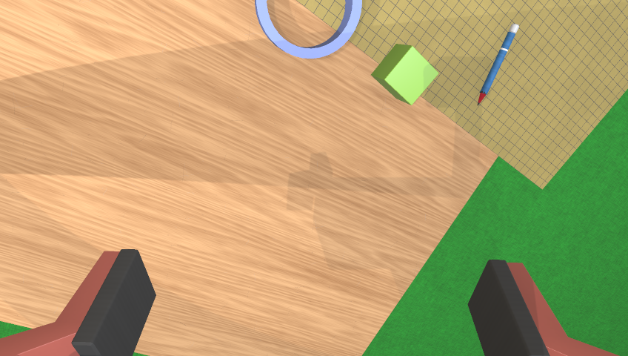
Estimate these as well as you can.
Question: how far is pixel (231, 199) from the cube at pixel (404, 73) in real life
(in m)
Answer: 0.218 metres

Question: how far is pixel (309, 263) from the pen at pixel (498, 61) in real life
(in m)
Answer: 0.307 metres

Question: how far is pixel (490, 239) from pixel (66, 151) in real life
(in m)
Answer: 1.399 metres

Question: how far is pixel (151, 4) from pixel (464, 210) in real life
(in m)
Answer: 1.240 metres

